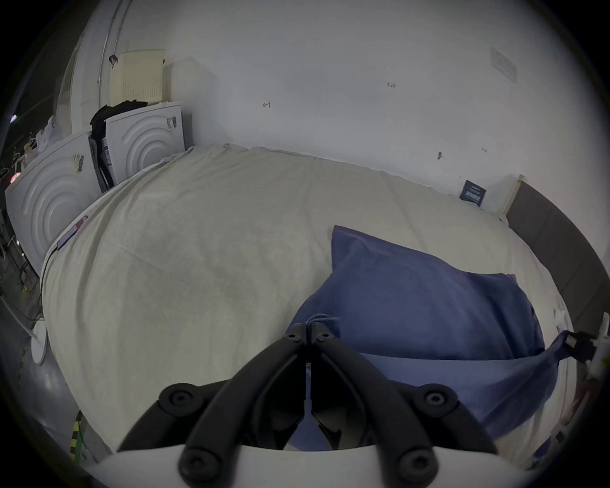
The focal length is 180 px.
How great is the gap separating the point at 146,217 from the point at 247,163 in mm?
417

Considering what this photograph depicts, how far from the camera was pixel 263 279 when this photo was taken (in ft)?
0.791

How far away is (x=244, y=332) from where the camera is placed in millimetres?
183

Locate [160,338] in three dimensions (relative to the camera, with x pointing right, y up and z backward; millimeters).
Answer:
(-175, -114, -154)

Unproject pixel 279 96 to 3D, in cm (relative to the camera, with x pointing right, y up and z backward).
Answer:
(-13.8, 79.8, -76.0)

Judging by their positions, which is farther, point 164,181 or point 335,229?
point 164,181

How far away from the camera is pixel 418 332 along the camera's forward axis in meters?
0.189

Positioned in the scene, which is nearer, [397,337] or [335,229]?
[397,337]

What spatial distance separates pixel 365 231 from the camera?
0.352 m

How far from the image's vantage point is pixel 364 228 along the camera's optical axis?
36.0cm

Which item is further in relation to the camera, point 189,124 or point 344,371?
point 189,124

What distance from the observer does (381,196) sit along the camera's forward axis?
514 millimetres

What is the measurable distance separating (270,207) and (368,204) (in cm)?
25.5

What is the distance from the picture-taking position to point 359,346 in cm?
17.5

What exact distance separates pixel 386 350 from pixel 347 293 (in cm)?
8.8

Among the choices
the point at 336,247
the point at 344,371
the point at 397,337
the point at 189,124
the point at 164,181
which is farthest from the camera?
the point at 189,124

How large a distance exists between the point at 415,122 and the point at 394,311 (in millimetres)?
935

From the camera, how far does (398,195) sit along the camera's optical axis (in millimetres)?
552

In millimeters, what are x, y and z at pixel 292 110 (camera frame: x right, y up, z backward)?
(-67, 717, -796)

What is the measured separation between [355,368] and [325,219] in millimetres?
326

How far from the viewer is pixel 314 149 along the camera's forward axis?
0.903 m

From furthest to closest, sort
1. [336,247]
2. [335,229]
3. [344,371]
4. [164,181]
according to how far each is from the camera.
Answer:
[164,181] > [335,229] > [336,247] > [344,371]

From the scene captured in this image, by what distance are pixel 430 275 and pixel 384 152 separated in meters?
0.784
